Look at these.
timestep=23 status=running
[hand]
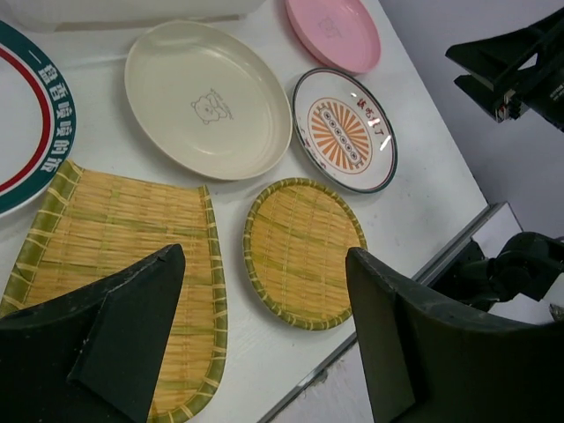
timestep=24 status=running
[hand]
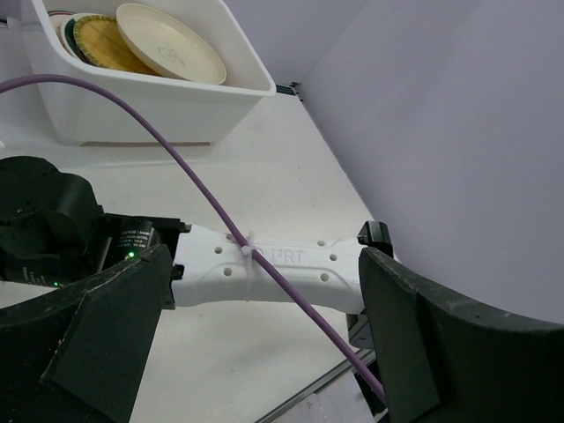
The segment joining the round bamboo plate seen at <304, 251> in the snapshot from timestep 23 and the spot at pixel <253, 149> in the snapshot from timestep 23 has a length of 14 centimetres.
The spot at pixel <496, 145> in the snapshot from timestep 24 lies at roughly 73 centimetres from the camera.
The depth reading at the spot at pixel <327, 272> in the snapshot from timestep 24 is 31 centimetres.
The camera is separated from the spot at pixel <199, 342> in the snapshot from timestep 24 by 47 centimetres.
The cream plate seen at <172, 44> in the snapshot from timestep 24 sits 62 centimetres from the camera.
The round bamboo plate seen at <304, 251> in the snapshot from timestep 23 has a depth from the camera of 41 centimetres.
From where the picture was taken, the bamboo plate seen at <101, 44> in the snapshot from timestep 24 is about 54 centimetres away.
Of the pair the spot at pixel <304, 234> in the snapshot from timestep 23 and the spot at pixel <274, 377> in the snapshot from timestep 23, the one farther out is the spot at pixel <304, 234> in the snapshot from timestep 23.
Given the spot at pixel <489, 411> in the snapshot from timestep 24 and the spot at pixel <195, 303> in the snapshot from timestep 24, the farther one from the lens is the spot at pixel <195, 303> in the snapshot from timestep 24.
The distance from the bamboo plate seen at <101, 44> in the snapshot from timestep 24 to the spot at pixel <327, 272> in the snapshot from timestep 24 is 50 centimetres.
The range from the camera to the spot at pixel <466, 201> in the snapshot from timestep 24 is 78 centimetres.
